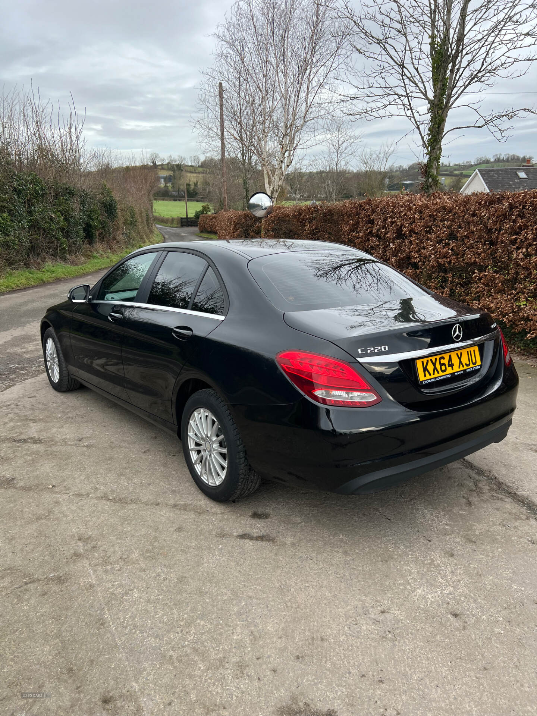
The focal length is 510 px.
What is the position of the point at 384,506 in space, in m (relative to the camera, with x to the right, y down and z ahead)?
(0.69, 0.89, 3.05)

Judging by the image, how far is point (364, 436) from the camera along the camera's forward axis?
7.78 ft

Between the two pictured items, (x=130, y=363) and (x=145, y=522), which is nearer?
(x=145, y=522)

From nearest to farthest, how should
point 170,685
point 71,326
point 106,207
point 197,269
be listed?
point 170,685 < point 197,269 < point 71,326 < point 106,207

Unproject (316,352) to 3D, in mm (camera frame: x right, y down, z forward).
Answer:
(228, -28, 2455)

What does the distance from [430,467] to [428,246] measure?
5.44m

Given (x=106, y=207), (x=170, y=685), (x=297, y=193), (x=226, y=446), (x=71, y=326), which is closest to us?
(x=170, y=685)

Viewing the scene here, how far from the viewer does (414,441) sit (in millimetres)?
2477

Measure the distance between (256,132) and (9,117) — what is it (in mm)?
14233

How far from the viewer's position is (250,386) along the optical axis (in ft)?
8.74

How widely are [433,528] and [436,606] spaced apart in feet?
2.04

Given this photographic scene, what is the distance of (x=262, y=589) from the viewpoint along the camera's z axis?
2.36m

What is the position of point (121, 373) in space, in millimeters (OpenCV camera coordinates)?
(-1128, 116, 3912)

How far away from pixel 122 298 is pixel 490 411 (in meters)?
2.84

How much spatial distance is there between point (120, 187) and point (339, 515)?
25.7m

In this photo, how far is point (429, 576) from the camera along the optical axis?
2.43 m

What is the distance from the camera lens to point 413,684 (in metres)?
1.85

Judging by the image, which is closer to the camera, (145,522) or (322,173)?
(145,522)

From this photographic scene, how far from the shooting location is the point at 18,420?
449cm

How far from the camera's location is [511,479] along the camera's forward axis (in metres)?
3.37

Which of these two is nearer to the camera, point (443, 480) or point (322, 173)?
point (443, 480)

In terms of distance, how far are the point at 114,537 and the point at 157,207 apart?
78.8 meters

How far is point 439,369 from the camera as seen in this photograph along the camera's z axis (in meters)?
2.59
